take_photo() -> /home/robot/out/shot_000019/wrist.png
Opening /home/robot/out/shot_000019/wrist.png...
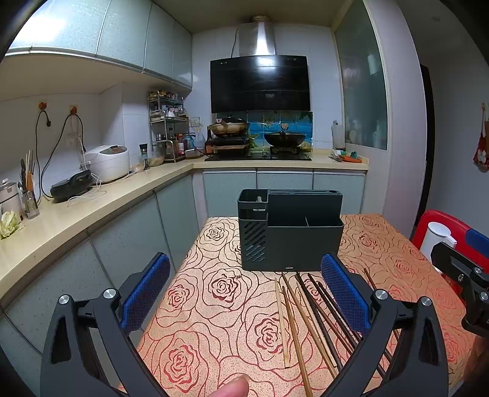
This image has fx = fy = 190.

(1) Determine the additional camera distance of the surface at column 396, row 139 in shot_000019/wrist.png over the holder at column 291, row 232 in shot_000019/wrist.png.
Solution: 36 centimetres.
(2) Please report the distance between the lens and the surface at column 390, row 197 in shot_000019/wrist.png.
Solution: 82 centimetres.
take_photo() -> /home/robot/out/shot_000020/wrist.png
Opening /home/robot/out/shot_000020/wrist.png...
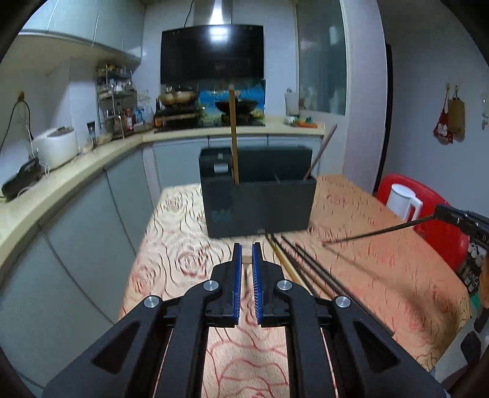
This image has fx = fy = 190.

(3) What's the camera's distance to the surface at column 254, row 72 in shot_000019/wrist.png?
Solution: 131 centimetres.
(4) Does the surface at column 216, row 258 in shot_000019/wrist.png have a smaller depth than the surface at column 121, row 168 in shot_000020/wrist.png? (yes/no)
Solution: Yes.
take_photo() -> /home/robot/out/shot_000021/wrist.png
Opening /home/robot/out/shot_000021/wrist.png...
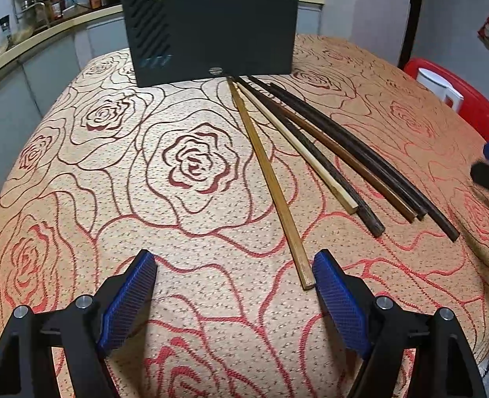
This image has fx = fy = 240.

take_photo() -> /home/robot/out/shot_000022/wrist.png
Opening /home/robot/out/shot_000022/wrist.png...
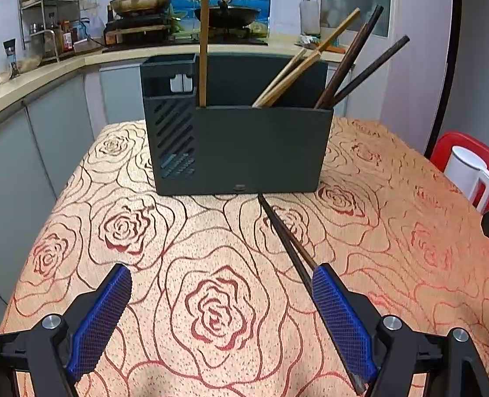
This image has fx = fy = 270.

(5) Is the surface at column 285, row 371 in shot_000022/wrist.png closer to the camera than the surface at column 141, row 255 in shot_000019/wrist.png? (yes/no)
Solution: Yes.
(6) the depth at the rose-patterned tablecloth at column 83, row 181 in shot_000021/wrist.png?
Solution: 16 centimetres.
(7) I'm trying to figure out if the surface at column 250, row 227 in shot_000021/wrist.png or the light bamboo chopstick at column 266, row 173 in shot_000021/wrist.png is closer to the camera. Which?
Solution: The surface at column 250, row 227 in shot_000021/wrist.png.
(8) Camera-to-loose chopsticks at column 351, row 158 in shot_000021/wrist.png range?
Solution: 17 centimetres.
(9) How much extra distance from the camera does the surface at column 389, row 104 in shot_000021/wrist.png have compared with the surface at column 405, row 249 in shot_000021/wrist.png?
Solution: 13 centimetres.
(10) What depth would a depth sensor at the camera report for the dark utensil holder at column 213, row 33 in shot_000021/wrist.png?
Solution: 23 centimetres.
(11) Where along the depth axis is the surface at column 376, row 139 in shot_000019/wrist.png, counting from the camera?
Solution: 90 centimetres.
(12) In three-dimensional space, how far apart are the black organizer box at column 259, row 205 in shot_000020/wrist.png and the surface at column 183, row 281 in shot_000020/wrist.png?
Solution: 19 centimetres.
